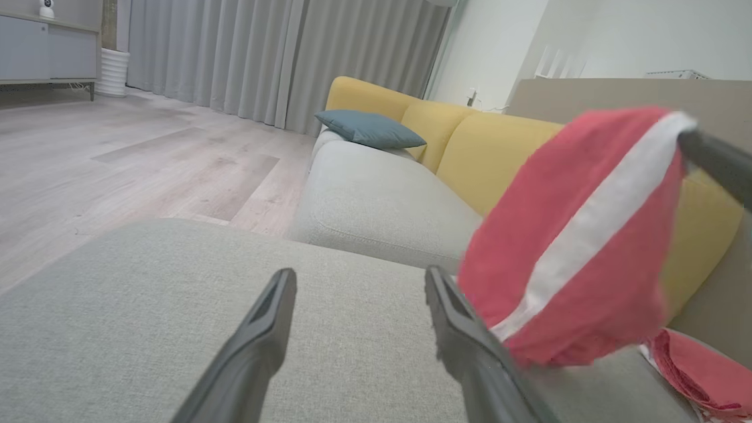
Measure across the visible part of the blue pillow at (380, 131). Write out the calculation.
Physical span ≈ 64.3 cm
Endpoints: (316, 114), (424, 144)
Span in the image = √((424 − 316)² + (144 − 114)²) = 112 px
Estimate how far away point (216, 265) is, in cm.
37.2
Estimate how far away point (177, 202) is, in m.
1.305
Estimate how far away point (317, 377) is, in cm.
26.3
